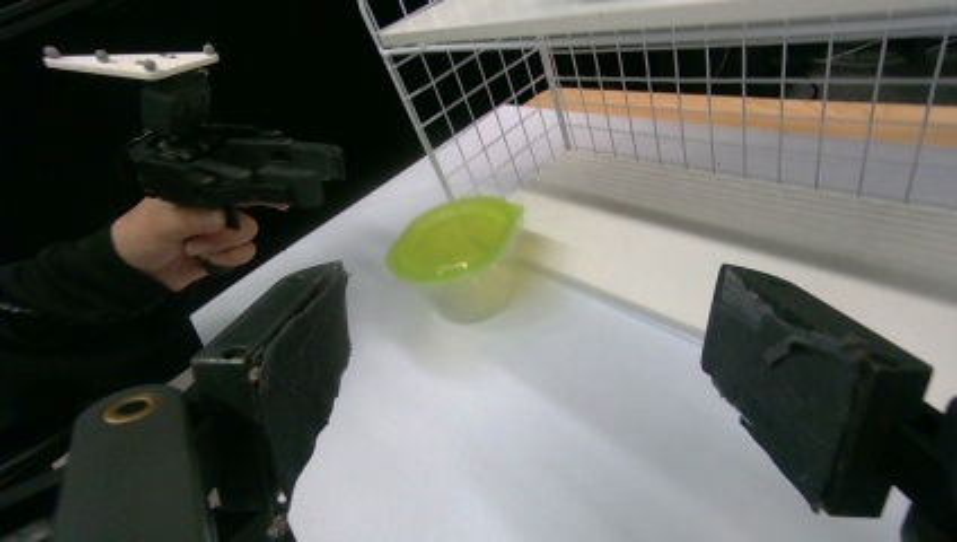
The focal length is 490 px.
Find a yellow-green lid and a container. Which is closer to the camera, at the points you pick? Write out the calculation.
Yellow-green lid: pixel (457, 238), depth ≈ 40.3 cm
Container: pixel (477, 265), depth ≈ 34.2 cm
Depths: 34.2 < 40.3
Closer: container
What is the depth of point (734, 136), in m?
0.44
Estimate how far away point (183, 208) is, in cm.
34.6
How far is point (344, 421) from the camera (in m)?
0.36
